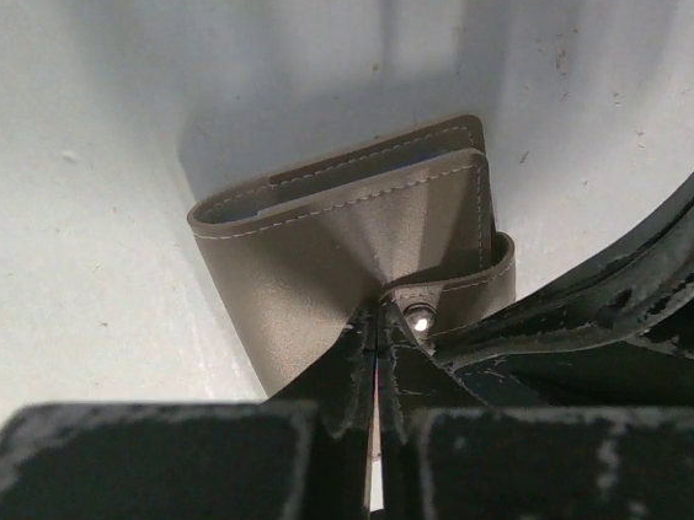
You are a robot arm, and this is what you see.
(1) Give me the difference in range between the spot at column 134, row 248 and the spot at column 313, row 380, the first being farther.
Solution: 4.7 centimetres.
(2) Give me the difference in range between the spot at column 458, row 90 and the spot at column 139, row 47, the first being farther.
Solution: 2.1 centimetres.
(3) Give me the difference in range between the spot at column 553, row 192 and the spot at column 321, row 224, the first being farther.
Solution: 3.0 centimetres.
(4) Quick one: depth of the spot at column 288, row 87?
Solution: 12.5 centimetres.
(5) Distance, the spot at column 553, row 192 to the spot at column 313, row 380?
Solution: 10.6 centimetres.
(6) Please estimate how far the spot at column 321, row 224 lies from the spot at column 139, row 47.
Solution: 5.5 centimetres.
